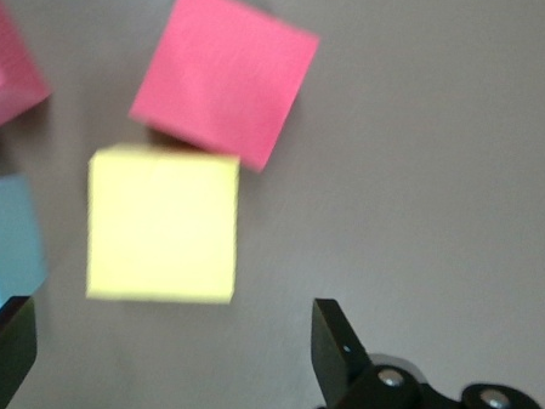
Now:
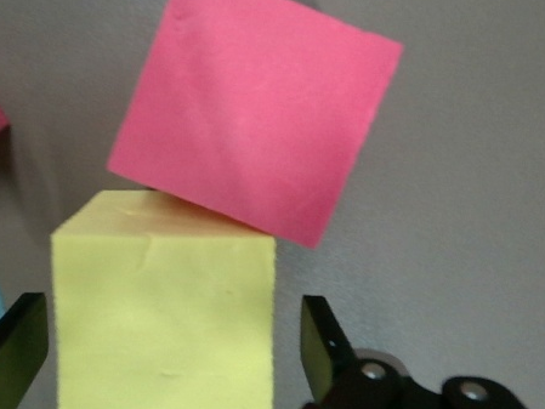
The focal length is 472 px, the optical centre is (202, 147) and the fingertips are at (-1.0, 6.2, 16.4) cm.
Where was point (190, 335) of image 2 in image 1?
[181, 225]
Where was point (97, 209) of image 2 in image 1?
[119, 145]
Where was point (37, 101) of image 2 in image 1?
[71, 79]
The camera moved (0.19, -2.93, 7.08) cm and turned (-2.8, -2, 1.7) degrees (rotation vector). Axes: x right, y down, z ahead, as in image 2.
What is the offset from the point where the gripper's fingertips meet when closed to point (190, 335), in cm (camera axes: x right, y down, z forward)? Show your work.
Match in image 1: (181, 225)
Lens distortion: small
Corrected for the turn = (181, 225) rotated by (2.8, 2, -1.7) degrees = (200, 202)
Shift in y = 202 - 335 = -133 px
Pixels from centre = 202 - 147 = 55 px
Depth = (focal length * move down - pixels from centre * move ahead) / shift = (472 * (-2.93) - 55 * 7.08) / (-133) = (-1382.96 - 389.4) / (-133) = -1772.36 / (-133) = 13.3 cm
Right of the camera = (x - centre x) * depth / focal length = (190 - 202) * 13.3 / 472 = -0.3 cm
Down from the camera = (y - centre y) * depth / focal length = (335 - 147) * 13.3 / 472 = 5.3 cm
Offset = (right, down, depth) - fingertips = (-0.3, 5.3, 13.3) - (-1.0, 6.2, 16.4) = (0.7, -0.9, -3.1) cm
Between the fingers? maybe
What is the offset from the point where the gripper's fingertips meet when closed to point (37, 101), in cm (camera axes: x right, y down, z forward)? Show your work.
Match in image 1: (71, 79)
Lens distortion: small
Corrected for the turn = (71, 79) rotated by (2.8, 2, -1.7) degrees = (85, 60)
Shift in x = 85 - 37 = 48 px
Pixels from centre = 85 - 202 = -117 px
Depth = (focal length * move right - pixels from centre * move ahead) / shift = (472 * 0.19 - (-117) * 7.08) / 48 = (89.68 - (-828.36)) / 48 = 918.04 / 48 = 19.1 cm
Right of the camera = (x - centre x) * depth / focal length = (37 - 202) * 19.1 / 472 = -6.7 cm
Down from the camera = (y - centre y) * depth / focal length = (101 - 147) * 19.1 / 472 = -1.9 cm
Offset = (right, down, depth) - fingertips = (-6.7, -1.9, 19.1) - (-1.0, 6.2, 16.4) = (-5.7, -8.1, 2.7) cm
Between the fingers? no
